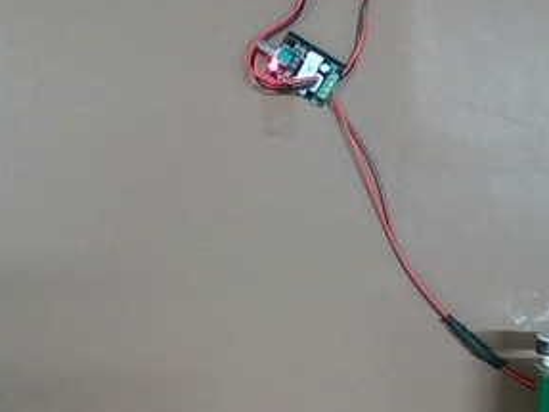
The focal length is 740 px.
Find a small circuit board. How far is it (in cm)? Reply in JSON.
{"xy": [299, 60], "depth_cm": 54.0}
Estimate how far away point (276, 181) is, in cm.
56.2
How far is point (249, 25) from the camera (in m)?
0.55
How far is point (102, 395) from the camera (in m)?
0.58
